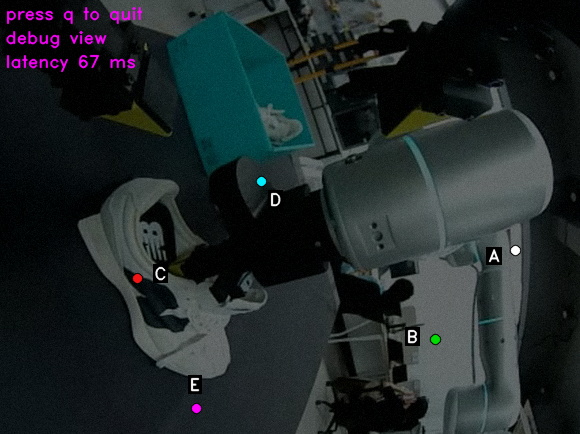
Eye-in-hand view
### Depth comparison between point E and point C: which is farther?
Point E

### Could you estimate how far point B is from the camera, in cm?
340.9 cm

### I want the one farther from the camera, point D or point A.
Point A

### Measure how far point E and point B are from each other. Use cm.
403.5 cm

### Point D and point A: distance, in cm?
345.9 cm

